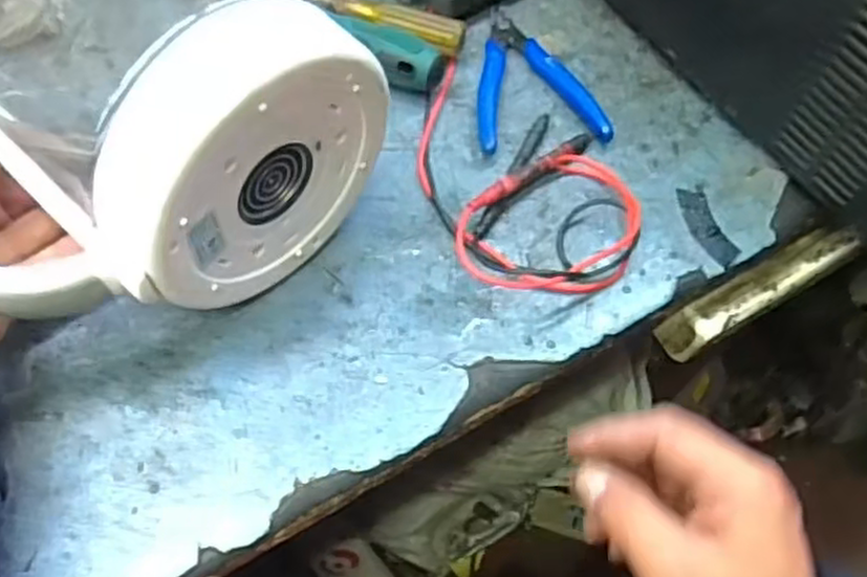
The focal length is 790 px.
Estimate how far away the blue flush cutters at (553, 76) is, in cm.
49.7
